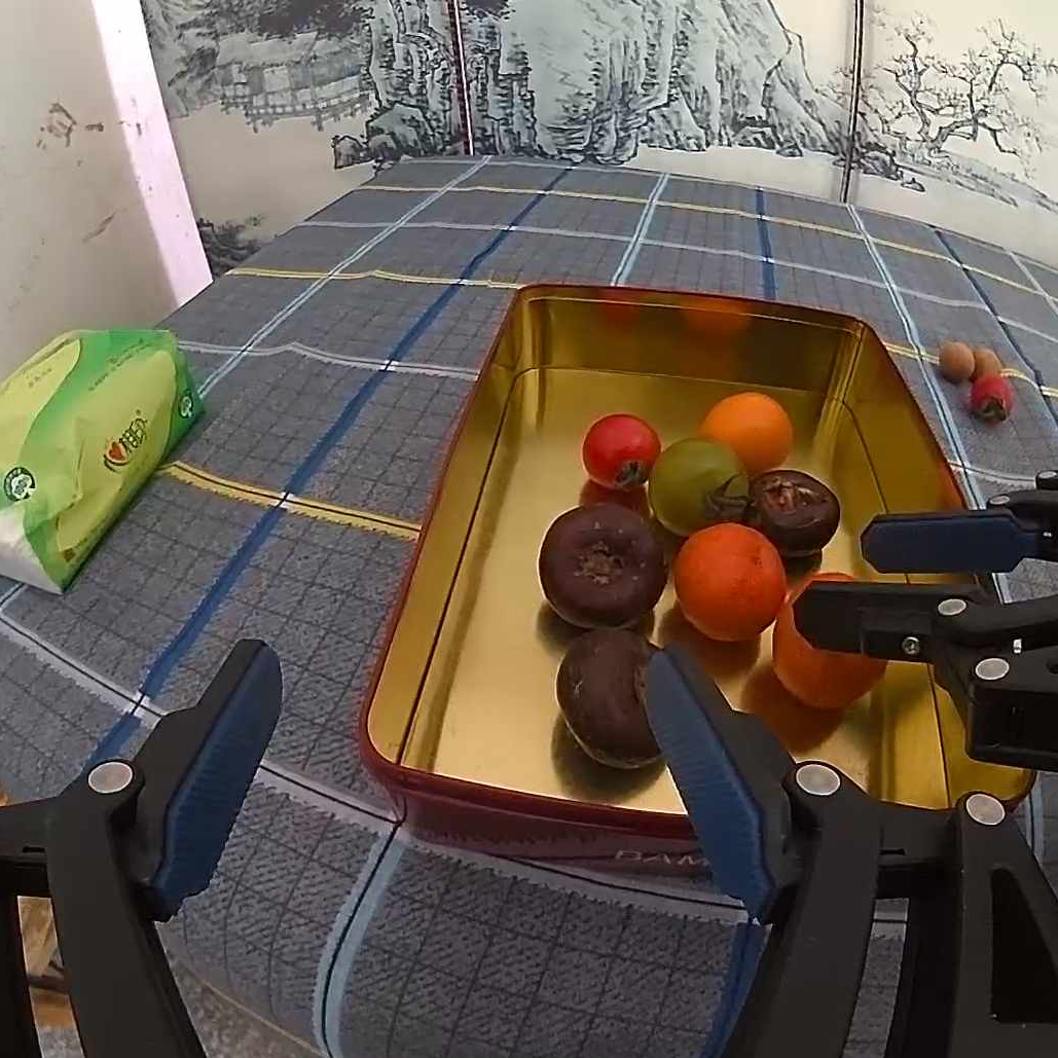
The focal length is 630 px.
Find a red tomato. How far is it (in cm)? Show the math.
Position in the image: (620, 449)
Edge pixels: (600, 486), (635, 416)
Span in pixels = sqrt((635 - 600)**2 + (486 - 416)**2) = 78 px
Real span ~ 3.1 cm
Depth = focal length * real span / span in pixels = 630 * 3.1 / 78 = 25.0 cm
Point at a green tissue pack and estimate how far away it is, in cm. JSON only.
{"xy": [68, 455], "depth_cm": 23.6}
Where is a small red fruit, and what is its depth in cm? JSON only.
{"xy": [990, 397], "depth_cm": 25.2}
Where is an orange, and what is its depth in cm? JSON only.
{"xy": [817, 661], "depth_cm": 15.5}
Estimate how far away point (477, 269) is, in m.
0.428
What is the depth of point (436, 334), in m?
0.363
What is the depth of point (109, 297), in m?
0.908
